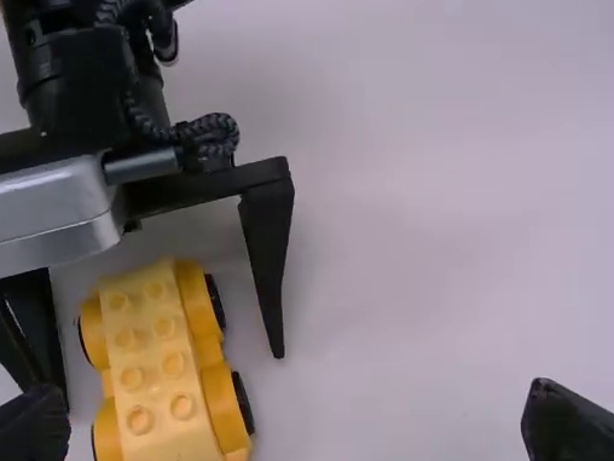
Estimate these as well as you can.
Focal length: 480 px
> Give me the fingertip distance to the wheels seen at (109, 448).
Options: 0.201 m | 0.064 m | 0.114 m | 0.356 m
0.114 m
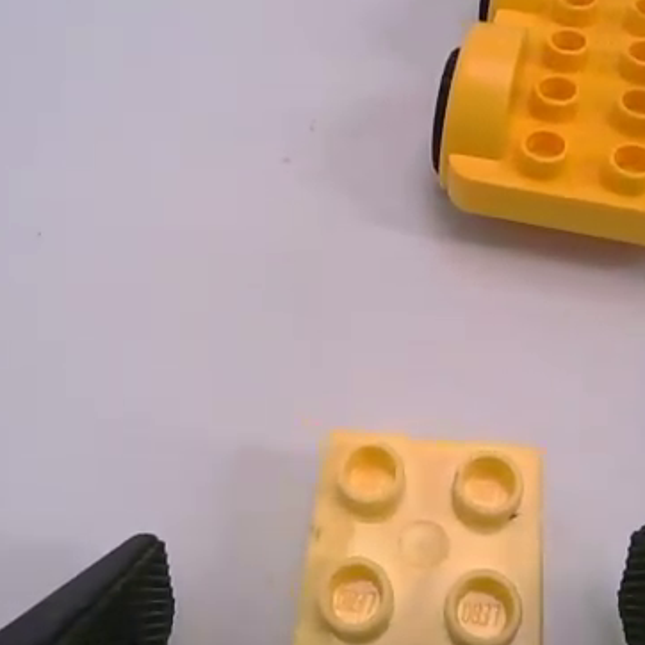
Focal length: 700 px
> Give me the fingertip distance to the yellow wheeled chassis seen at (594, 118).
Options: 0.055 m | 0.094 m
0.094 m
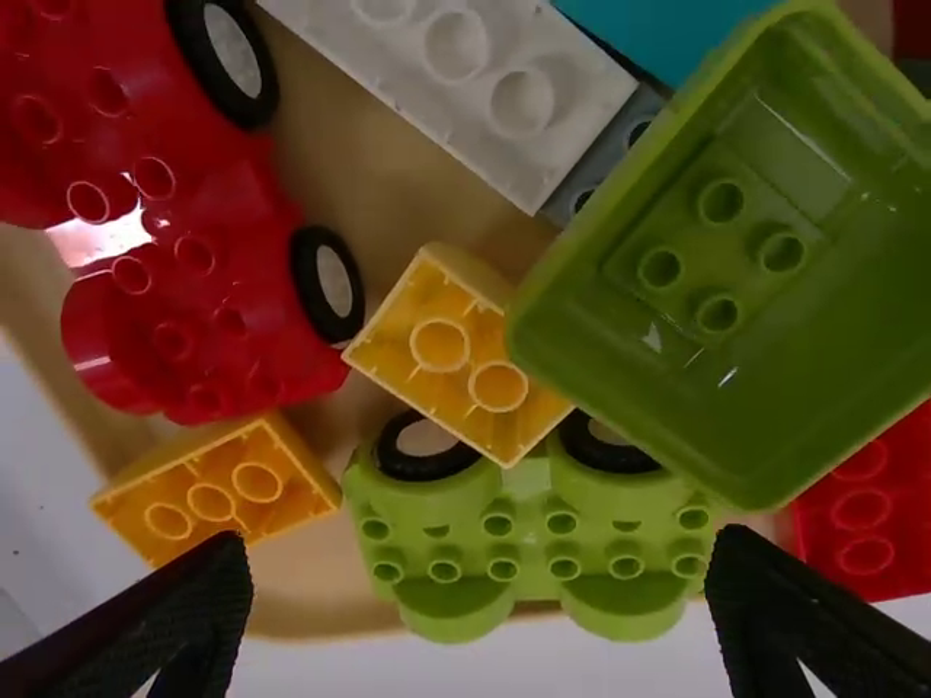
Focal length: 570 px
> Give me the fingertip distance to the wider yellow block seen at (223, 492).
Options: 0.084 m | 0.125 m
0.084 m
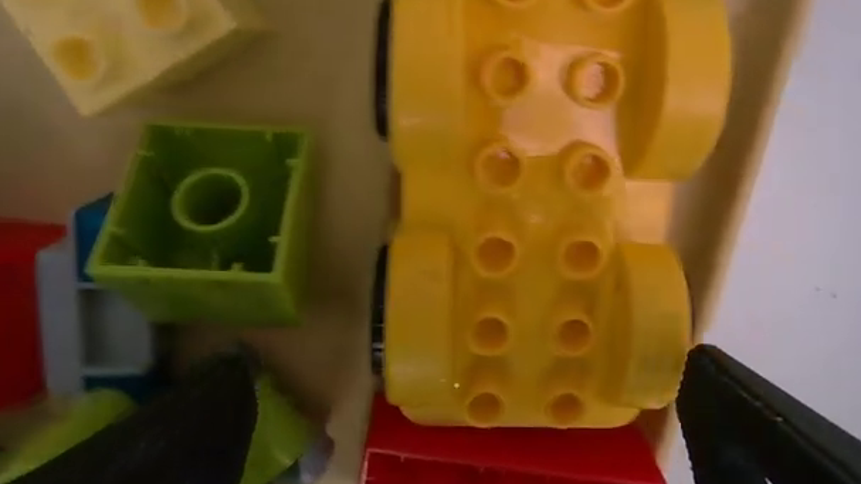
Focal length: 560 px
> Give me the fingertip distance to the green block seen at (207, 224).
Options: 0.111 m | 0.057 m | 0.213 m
0.057 m
